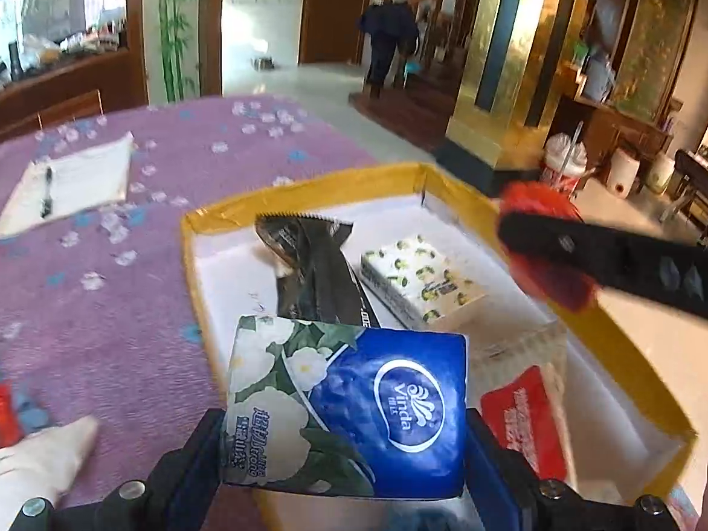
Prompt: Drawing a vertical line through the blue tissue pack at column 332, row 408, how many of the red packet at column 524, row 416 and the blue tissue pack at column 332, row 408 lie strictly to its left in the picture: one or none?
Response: None

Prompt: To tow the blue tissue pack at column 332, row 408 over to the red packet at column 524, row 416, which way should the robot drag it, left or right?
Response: Right

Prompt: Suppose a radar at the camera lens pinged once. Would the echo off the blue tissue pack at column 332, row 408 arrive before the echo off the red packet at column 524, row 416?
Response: Yes

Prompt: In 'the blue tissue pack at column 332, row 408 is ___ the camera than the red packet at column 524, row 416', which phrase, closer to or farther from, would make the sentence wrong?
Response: Farther from

